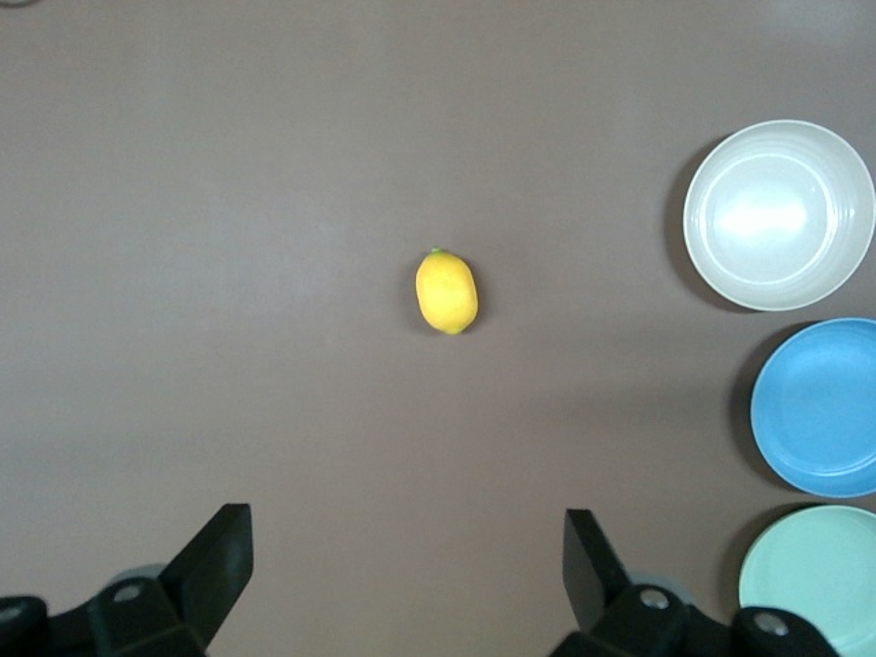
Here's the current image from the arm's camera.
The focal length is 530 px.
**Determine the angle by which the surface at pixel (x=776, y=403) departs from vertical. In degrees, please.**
82

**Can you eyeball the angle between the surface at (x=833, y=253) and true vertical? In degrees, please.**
69

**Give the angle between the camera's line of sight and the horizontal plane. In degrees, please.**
85

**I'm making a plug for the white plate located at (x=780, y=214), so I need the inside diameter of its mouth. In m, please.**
0.182

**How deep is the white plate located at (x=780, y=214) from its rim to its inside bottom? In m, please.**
0.013

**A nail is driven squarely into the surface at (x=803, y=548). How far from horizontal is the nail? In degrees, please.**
89

